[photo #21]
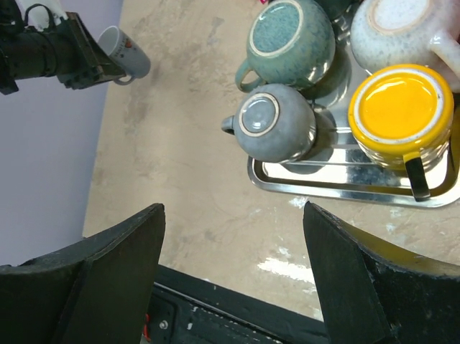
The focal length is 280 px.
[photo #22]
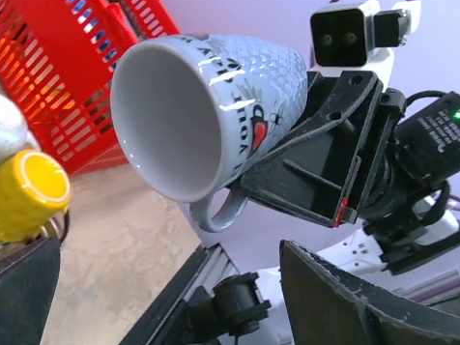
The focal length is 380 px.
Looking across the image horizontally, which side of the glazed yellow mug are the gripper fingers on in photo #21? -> left
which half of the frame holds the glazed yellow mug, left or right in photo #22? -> left
